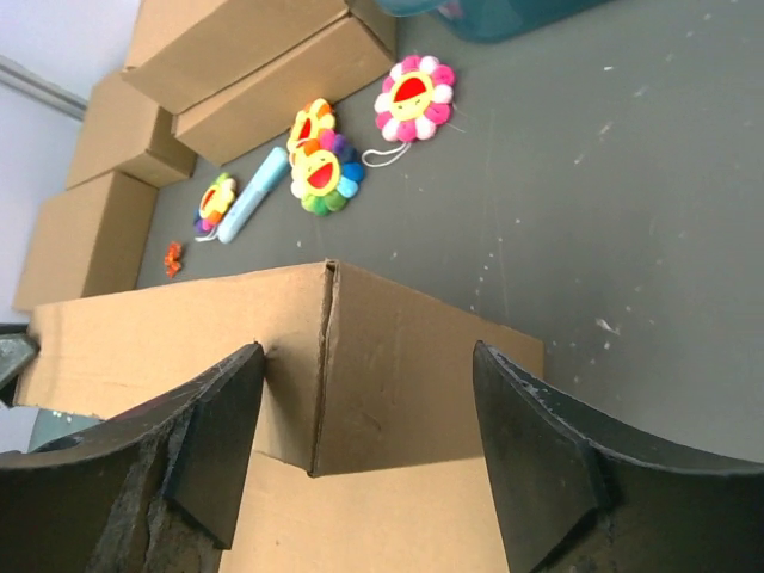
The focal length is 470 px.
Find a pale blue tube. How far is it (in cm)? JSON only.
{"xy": [275, 167], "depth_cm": 45.9}
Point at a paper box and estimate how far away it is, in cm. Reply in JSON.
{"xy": [370, 370], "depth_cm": 14.3}
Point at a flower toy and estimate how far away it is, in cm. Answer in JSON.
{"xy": [327, 172], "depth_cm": 40.2}
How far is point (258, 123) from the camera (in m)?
0.479
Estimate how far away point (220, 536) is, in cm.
10.5
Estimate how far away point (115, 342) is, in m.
0.212
